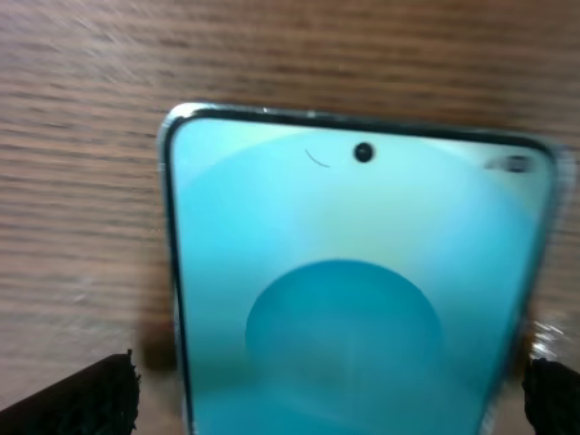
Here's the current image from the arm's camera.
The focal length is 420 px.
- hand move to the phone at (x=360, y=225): Right by 0.5 cm; up by 3.8 cm; forward by 0.2 cm
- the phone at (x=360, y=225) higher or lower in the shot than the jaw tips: Higher
